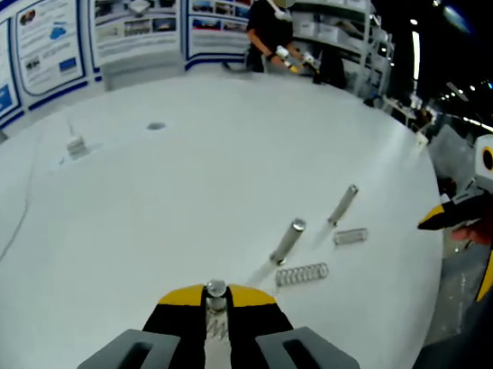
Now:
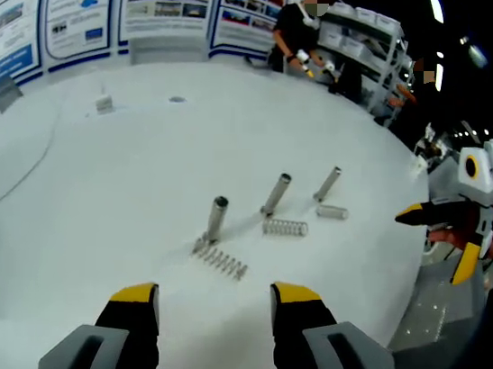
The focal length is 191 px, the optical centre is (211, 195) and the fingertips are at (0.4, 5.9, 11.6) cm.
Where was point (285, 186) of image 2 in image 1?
[298, 234]
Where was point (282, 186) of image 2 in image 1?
[294, 235]
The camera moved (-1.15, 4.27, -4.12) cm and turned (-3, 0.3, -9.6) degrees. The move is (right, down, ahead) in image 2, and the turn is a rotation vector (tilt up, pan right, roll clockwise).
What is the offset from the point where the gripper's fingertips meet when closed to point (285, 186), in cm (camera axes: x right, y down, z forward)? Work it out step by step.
Match in image 1: (298, 234)
Lens distortion: too large to triangulate
Depth ≈ 17.8 cm
Right of the camera ≈ 7.3 cm
Down from the camera ≈ -0.9 cm
From the fingertips = (right, down, depth) - fingertips = (7.3, -0.9, 17.8) - (0.4, 5.9, 11.6) = (6.9, -6.8, 6.2) cm
Would the fingertips close on that exact spot? no
